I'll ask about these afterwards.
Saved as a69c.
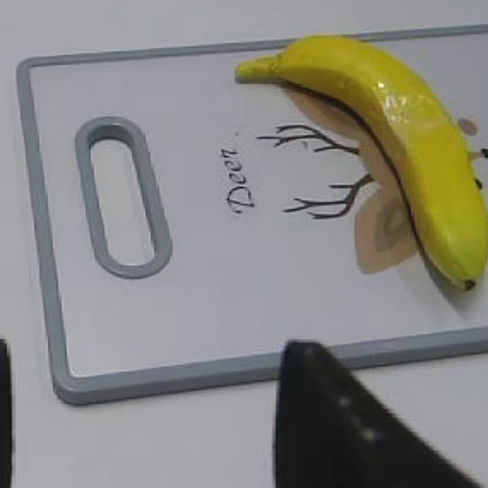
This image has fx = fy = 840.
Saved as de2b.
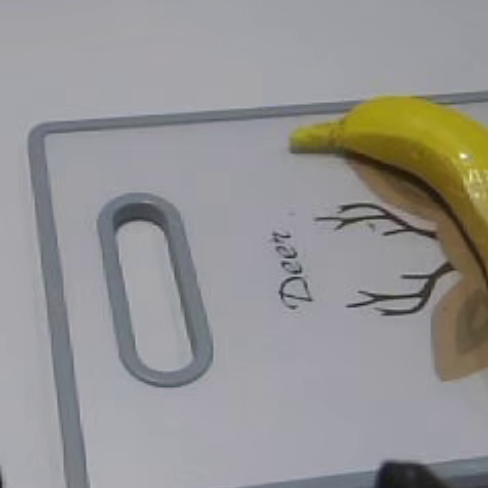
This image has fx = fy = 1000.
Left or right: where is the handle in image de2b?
left

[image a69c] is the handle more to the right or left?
left

